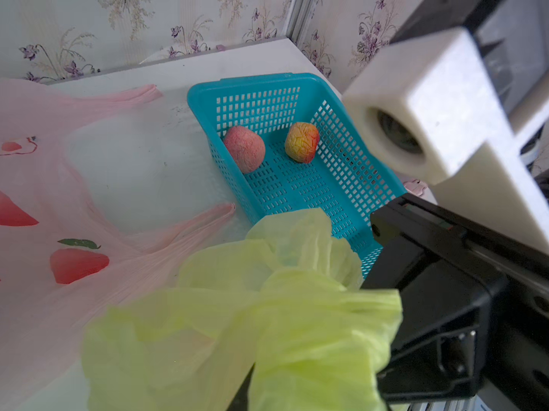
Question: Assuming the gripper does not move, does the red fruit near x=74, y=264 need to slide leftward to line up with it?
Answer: No.

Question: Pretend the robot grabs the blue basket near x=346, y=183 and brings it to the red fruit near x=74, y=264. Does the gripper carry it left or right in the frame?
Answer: left

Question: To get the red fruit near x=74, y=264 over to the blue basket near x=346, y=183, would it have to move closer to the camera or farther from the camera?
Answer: farther

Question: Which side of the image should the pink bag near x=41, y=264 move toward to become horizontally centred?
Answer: right

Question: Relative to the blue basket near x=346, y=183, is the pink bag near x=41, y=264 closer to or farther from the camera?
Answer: closer

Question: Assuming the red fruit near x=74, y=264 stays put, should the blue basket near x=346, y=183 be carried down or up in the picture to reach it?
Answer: down

